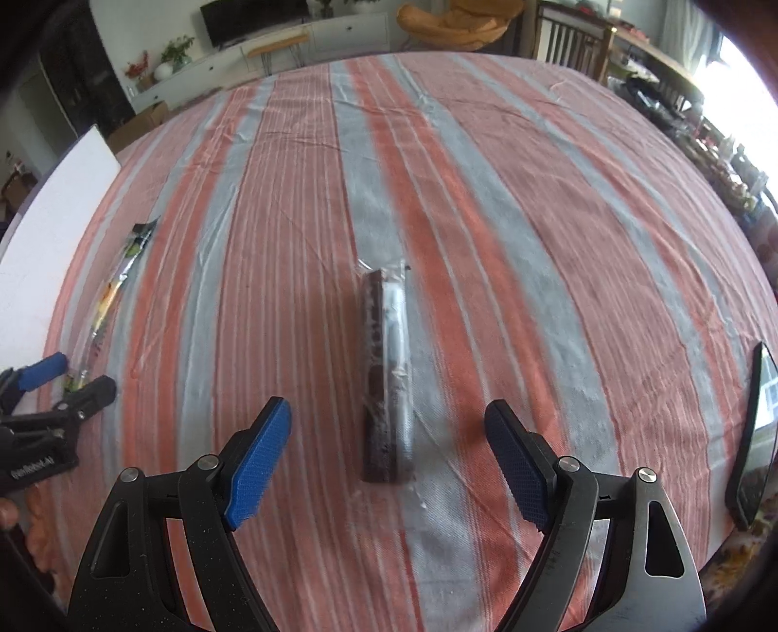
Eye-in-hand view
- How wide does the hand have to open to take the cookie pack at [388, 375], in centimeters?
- roughly 1.7 centimeters
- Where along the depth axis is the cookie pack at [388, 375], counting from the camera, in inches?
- roughly 4.5 inches
